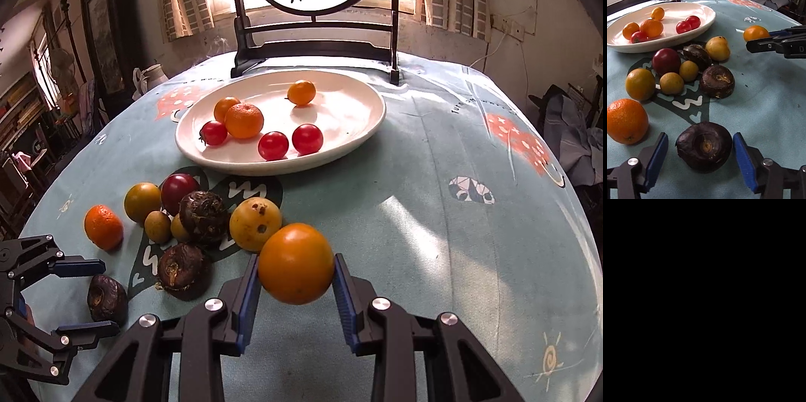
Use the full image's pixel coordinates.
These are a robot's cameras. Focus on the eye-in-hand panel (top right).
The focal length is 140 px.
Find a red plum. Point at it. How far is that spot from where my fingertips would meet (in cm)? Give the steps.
Where the fingertips would meet: at (699, 135), depth ≈ 13.1 cm
Red plum: at (665, 61), depth ≈ 16.8 cm
Ahead = object depth - fingertip depth = 16.8 - 13.1 = 3.7 cm
Right of the fingertips ≈ -4.3 cm
Down from the fingertips ≈ -8.2 cm
Total distance = √(ahead² + right² + down²) = √(3.7² + (-4.3)² + (-8.2)²) = 10.0 cm
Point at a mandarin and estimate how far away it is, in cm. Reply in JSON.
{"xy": [626, 120], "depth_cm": 10.7}
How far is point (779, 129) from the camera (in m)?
0.137
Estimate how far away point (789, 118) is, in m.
0.145
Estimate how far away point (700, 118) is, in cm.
14.8
